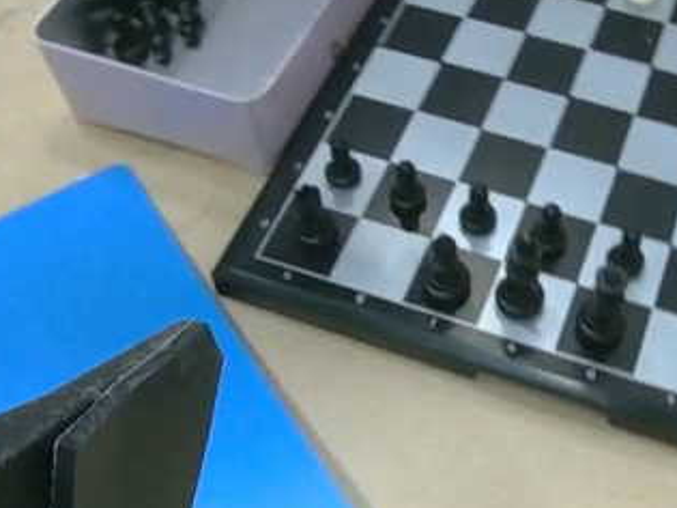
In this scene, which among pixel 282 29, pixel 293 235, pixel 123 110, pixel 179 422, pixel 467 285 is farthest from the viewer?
pixel 282 29

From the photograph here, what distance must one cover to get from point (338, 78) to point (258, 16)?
0.250ft

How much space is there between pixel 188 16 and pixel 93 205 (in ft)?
0.381

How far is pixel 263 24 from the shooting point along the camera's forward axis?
19.23 inches

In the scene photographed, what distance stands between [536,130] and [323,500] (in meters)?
0.187

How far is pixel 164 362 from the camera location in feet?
0.430

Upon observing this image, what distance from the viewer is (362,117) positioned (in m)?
0.426

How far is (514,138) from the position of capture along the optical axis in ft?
1.347

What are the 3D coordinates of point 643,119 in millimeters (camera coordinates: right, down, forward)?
(139, -61, 408)

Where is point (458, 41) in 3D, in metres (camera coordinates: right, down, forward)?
(0.059, -0.102, 0.446)

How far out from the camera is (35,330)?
0.394 m

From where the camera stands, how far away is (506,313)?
1.185ft

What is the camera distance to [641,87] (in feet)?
1.374

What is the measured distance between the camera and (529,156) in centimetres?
40.5

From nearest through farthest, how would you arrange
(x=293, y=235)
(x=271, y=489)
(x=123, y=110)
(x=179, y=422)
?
1. (x=179, y=422)
2. (x=271, y=489)
3. (x=293, y=235)
4. (x=123, y=110)

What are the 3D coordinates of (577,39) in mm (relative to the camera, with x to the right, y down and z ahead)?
(116, -104, 439)

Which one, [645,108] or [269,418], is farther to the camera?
[645,108]

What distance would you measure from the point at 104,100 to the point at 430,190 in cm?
15.4

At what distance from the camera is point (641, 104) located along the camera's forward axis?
41.3 centimetres

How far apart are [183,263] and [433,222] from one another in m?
0.105

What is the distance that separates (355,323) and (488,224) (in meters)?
0.068

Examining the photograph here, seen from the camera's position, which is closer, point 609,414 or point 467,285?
point 609,414

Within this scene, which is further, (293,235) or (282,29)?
(282,29)
